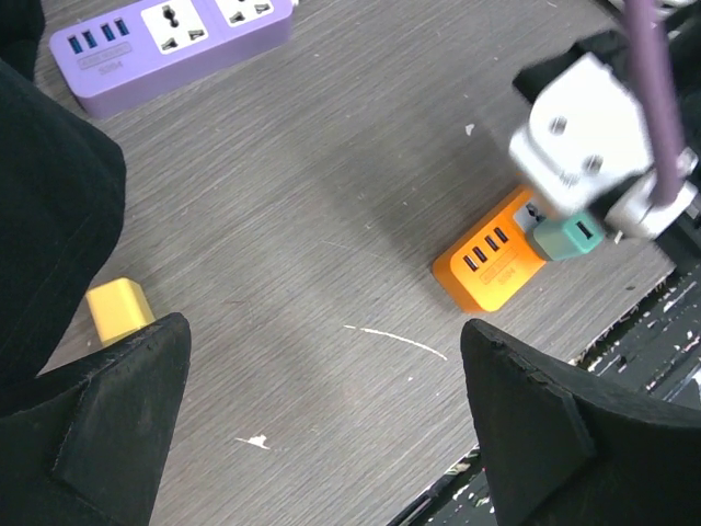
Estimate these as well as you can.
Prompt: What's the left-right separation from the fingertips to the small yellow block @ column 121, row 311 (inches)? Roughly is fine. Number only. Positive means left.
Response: 5

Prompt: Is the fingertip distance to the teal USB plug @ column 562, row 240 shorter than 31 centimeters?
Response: Yes

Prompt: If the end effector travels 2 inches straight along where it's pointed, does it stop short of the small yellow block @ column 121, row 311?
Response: Yes

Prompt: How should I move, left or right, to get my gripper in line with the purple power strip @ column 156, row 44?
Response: left

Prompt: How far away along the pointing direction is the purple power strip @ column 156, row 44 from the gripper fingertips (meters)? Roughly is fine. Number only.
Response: 0.23

